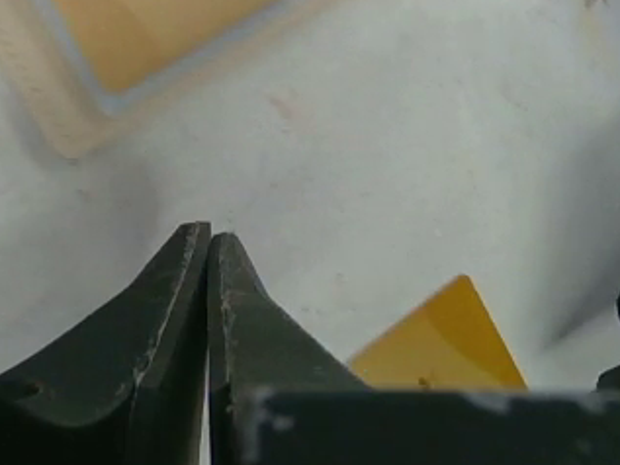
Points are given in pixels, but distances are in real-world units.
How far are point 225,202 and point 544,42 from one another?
104 mm

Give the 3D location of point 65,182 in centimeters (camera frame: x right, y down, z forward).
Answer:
(-5.6, -1.1, 17.3)

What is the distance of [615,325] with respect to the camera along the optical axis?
24.8 cm

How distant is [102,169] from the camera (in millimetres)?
176

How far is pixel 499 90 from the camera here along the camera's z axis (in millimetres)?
217

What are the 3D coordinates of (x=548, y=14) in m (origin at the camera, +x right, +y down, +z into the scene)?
(0.067, -0.062, 0.220)

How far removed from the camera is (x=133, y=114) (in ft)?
0.578

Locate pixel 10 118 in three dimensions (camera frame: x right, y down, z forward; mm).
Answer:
(-67, -25, 166)

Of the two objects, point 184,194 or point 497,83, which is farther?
point 497,83

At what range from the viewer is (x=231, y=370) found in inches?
3.25

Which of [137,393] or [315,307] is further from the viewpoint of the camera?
[315,307]

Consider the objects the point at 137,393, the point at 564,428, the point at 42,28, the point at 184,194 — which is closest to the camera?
the point at 564,428

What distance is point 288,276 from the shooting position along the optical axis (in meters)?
0.200

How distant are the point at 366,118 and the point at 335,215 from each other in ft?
0.088

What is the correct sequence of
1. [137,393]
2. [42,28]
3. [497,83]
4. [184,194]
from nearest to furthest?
[137,393] → [42,28] → [184,194] → [497,83]

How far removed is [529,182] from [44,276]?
13.6 centimetres

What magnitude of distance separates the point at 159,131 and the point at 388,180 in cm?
6.3

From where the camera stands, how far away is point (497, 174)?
22.1cm

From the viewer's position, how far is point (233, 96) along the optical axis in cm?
18.6

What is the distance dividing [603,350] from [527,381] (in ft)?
0.095

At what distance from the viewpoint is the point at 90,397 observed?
2.81 inches

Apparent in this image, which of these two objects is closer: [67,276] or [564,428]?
[564,428]

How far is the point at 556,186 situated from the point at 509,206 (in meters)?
0.017
